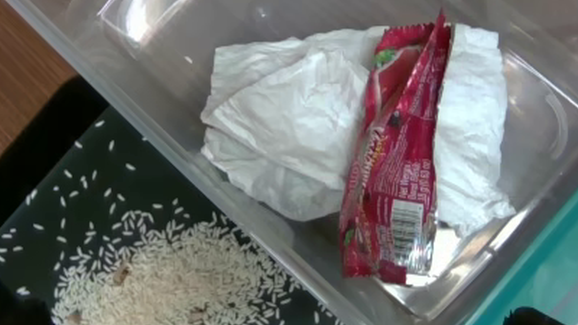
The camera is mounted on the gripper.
Query: Which object lies further away from the lens, pixel [94, 103] or pixel [370, 221]?
Result: pixel [94, 103]
Query: Could you estimate how far pixel [335, 192] is from the camera?
Result: 24.6 centimeters
Query: depth from camera for pixel [171, 265]
Result: 29.8 centimeters
Query: Depth reading at pixel [426, 204]?
Result: 24.4 centimeters
